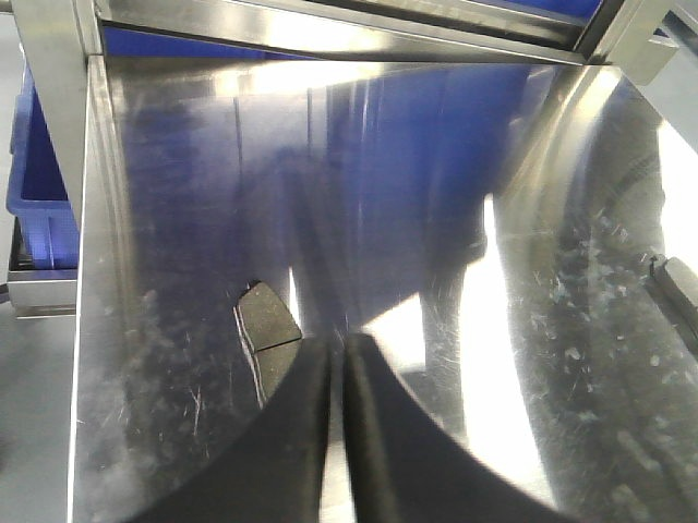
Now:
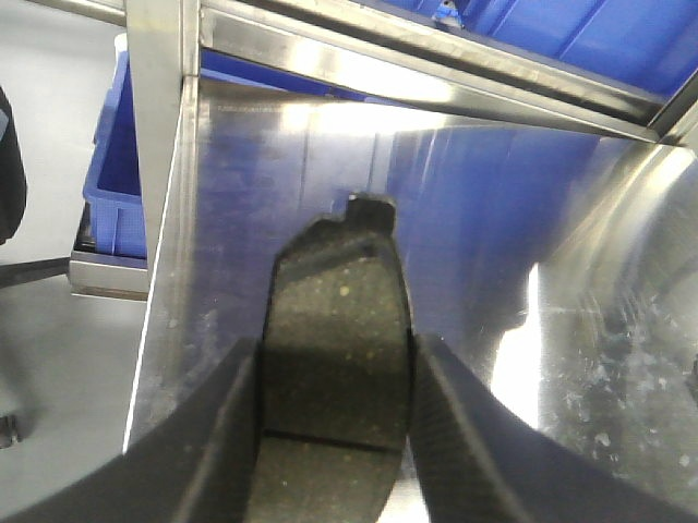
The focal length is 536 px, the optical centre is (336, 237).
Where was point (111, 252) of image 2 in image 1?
[51, 266]
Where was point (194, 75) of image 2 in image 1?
[99, 54]
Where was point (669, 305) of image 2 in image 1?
[617, 216]
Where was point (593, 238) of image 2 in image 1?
[537, 163]
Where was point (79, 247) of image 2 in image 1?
[16, 267]
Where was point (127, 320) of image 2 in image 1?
hidden
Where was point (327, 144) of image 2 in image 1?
[253, 106]
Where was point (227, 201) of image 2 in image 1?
[152, 177]
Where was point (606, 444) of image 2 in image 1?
[577, 357]
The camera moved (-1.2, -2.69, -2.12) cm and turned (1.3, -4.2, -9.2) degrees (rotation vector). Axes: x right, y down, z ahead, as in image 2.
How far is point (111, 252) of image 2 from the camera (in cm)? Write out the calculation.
Same point in image 1: (51, 266)
Lens distortion: small
Without the rotation = (51, 266) rotated by (-1.3, 4.2, 9.2) degrees = (97, 236)
Shift in y = 236 - 252 = -16 px
Pixels from centre = 236 - 237 = -1 px
Depth = (focal length * move down - pixels from centre * move ahead) / shift = (536 * (-2.69) - (-1) * (-2.12)) / (-16) = (-1441.84 - 2.12) / (-16) = -1443.96 / (-16) = 90.2 cm
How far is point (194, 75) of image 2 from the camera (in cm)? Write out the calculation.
Same point in image 1: (99, 54)
Lens distortion: small
Without the rotation = (99, 54) rotated by (-1.3, 4.2, 9.2) degrees = (176, 41)
Shift in y = 41 - 75 = -34 px
Pixels from centre = 41 - 237 = -196 px
Depth = (focal length * move down - pixels from centre * move ahead) / shift = (536 * (-2.69) - (-196) * (-2.12)) / (-34) = (-1441.84 - 415.52) / (-34) = -1857.36 / (-34) = 54.6 cm
